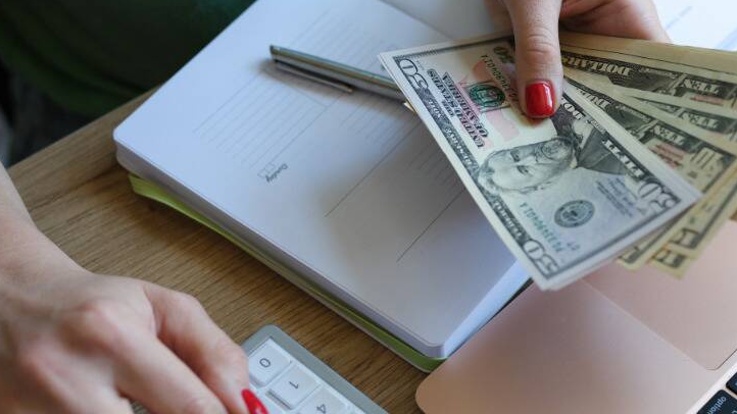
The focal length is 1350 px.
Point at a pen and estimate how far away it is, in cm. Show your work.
Pixel: (334, 73)
Opposite edges: (272, 55), (405, 99)
Size in the image = sqrt((405 - 272)^2 + (99 - 55)^2) = 140 px
True size: about 7.9 cm
Distance from the camera = focal length * true size / size in the image = 1350 * 7.9 / 140 = 76.2 cm
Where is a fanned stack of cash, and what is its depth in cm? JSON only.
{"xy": [612, 143], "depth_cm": 69.5}
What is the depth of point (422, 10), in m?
0.800
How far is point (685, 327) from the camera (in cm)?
68.4
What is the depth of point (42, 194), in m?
0.734
